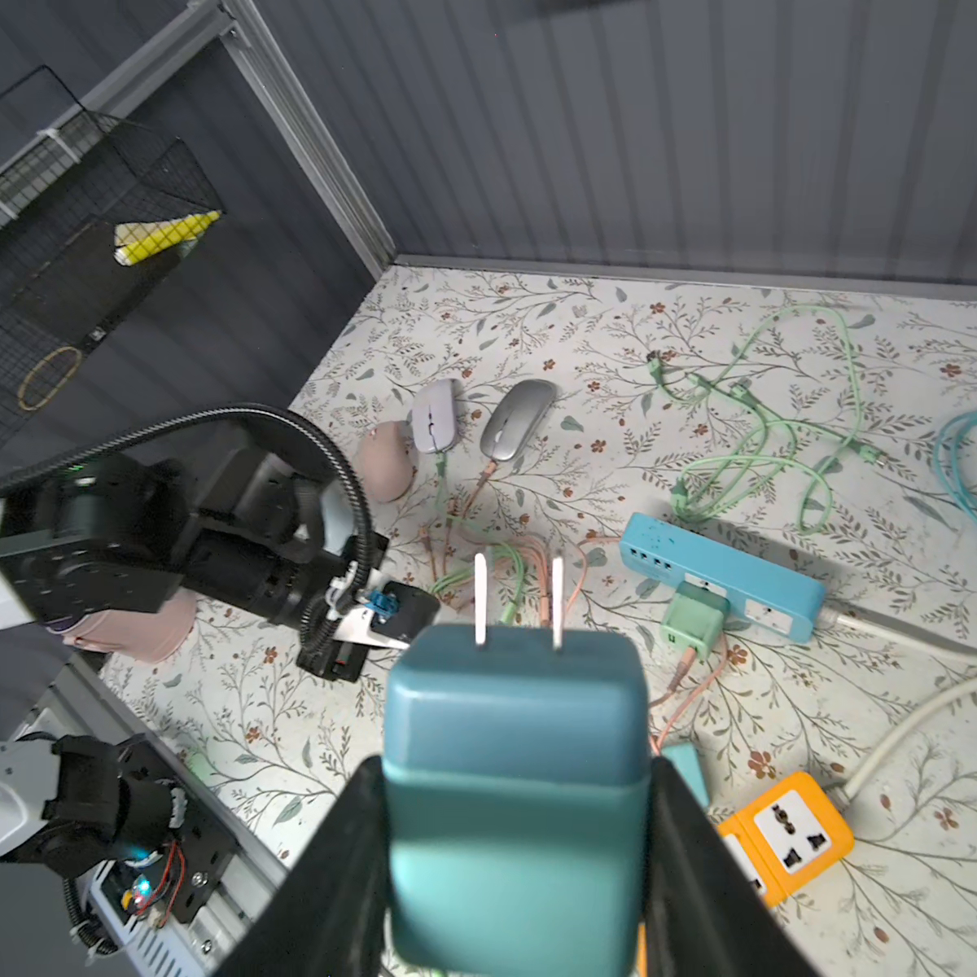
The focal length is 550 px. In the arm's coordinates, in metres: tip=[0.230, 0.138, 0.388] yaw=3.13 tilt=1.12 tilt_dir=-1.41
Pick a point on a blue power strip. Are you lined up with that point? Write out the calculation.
Blue power strip: at (767, 592)
Going straight down, the gripper lands at: (526, 792)
Offset right in the picture ≈ 0.080 m
Offset up in the picture ≈ 0.168 m
Picture right, in the arm's axes = (cos(yaw), sin(yaw)) = (cos(3.13), sin(3.13)) = (-1.000, 0.012)
Picture up, in the arm's axes = (-sin(yaw), cos(yaw)) = (-0.012, -1.000)
Move = offset right * picture right + offset up * picture up = 0.080 * (-1.000, 0.012) + 0.168 * (-0.012, -1.000) = (-0.082, -0.167) m
Target = tip + move = (0.230, 0.138) + (-0.082, -0.167) = (0.148, -0.029) m
Distance to move = sqrt((-0.082)^2 + (-0.167)^2) = 0.186 m
Lined up (within 0.02 m)? 0.186 >= 0.02, so no
